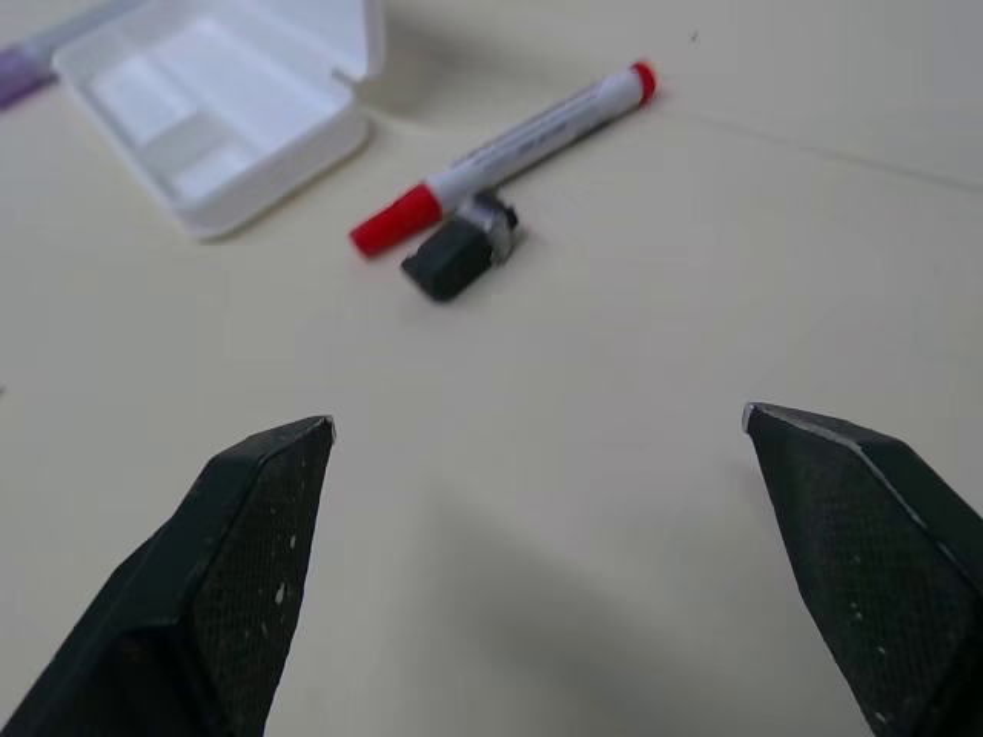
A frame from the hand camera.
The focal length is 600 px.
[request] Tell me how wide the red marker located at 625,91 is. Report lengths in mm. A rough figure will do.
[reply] 12 millimetres
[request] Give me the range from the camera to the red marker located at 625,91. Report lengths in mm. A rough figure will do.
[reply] 204 millimetres
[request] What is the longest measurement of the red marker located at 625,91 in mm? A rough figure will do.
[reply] 119 millimetres
